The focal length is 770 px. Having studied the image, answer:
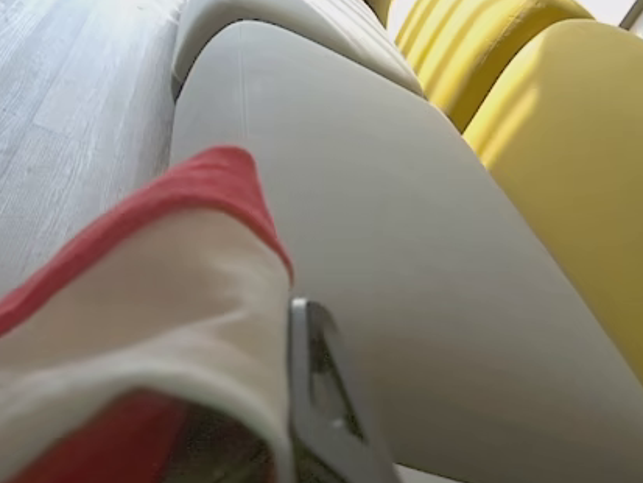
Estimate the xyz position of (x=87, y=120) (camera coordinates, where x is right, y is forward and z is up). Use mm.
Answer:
(-508, 1641, 261)

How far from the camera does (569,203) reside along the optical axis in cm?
128.5

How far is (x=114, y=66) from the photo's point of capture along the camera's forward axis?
1.991 meters

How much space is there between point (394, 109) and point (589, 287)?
472 millimetres

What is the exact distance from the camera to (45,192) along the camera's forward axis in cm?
132.4

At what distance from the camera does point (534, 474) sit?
29.85 inches

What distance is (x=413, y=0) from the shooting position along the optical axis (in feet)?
7.703

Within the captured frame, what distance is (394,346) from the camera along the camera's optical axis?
726mm

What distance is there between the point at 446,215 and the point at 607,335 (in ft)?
0.823

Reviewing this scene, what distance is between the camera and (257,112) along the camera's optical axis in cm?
112.0

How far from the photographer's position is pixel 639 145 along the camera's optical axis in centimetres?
121.8

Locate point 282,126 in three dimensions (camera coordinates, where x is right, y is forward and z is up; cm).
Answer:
(-5.6, 107.4, 15.9)

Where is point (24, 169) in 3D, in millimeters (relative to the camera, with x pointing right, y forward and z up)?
(-537, 1360, 129)

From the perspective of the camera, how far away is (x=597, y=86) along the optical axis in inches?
54.90
